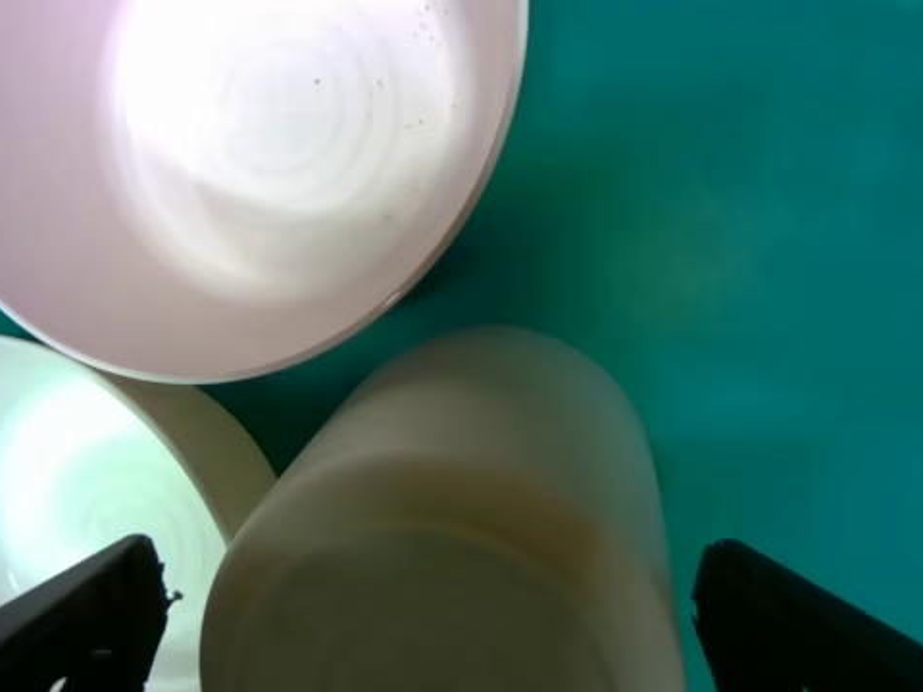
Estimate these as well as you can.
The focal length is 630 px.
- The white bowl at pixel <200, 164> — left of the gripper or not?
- yes
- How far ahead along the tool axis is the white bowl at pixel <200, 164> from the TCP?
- approx. 3.3 inches
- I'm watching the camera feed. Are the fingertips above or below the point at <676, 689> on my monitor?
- above
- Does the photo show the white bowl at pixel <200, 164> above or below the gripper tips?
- above
